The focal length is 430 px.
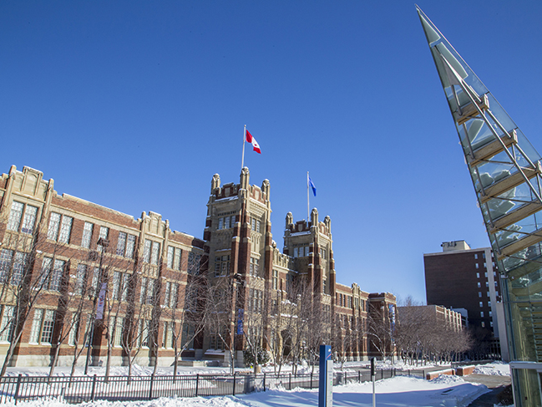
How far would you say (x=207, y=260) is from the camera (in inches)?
1957

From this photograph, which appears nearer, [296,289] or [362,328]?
[296,289]

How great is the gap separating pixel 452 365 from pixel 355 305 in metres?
18.0

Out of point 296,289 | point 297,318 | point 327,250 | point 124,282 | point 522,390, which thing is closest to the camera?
point 522,390

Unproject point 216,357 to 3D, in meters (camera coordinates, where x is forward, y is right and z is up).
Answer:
(45.43, -5.66, -16.07)

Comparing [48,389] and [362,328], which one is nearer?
[48,389]

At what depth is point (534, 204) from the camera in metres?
16.8

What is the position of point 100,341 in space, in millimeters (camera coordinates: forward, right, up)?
(36351, -14140, -11455)

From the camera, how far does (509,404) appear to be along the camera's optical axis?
893 inches

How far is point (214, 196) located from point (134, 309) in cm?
2291

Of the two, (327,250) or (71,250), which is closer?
(71,250)

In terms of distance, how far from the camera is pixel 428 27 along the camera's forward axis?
15393 millimetres

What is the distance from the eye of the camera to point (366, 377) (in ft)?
118

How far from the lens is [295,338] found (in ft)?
142

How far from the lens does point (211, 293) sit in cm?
3967

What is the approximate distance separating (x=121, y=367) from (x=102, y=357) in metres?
2.40

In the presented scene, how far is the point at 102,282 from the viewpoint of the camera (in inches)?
1188

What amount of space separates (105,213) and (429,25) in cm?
3210

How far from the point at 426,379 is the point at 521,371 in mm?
25387

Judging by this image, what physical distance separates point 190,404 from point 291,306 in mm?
25005

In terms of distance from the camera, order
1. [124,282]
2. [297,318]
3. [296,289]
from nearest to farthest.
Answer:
1. [124,282]
2. [297,318]
3. [296,289]

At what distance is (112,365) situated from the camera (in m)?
36.5

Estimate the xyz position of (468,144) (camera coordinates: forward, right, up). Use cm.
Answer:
(1666, 769, 227)
